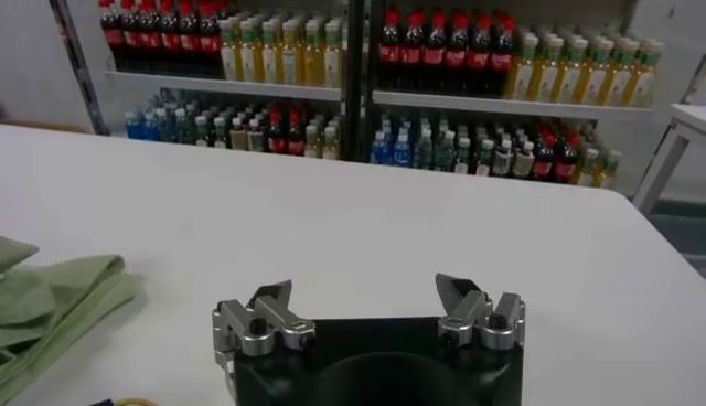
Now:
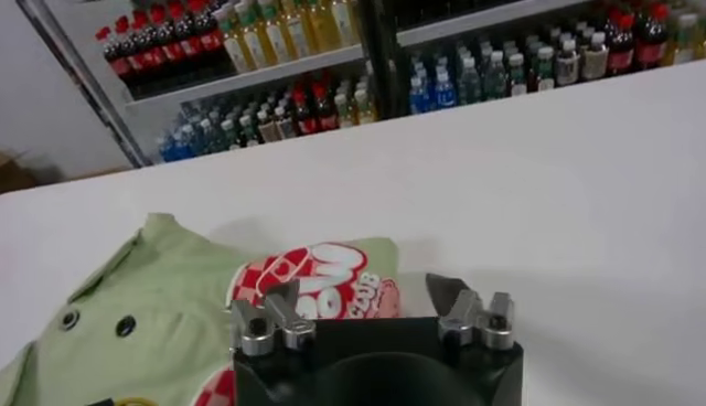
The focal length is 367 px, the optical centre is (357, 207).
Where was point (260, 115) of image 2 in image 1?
[235, 121]
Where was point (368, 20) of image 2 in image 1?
[353, 73]
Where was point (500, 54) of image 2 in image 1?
[453, 134]
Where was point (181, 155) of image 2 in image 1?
[147, 134]
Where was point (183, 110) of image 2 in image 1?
[161, 94]
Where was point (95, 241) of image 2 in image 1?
[64, 187]
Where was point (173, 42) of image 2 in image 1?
[174, 33]
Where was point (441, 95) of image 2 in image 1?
[398, 153]
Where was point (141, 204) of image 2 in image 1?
[114, 168]
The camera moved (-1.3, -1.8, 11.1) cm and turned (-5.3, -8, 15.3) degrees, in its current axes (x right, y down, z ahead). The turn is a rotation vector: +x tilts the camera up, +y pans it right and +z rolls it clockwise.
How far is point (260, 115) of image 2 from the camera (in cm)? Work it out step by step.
Match in image 1: (235, 121)
Lens distortion: small
Without the rotation = (235, 121) rotated by (5.3, 8, -15.3) degrees = (265, 117)
Disparity in x = 265 − 260 = 5 px, too small to triangulate
Estimated depth ≈ 127.3 cm
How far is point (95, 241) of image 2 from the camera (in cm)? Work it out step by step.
Match in image 1: (64, 187)
Lens distortion: small
Without the rotation = (64, 187) rotated by (5.3, 8, -15.3) degrees = (140, 221)
Disparity in x = 140 − 95 = 45 px
Pixels from centre = 140 − 357 = -217 px
Depth = (focal length × move right − pixels from centre × move ahead) / disparity = (367 × (-1.3) − (-217) × 11.1) / 45 = (-477.1 − (-2408.7)) / 45 = 1931.6 / 45 = 42.9 cm
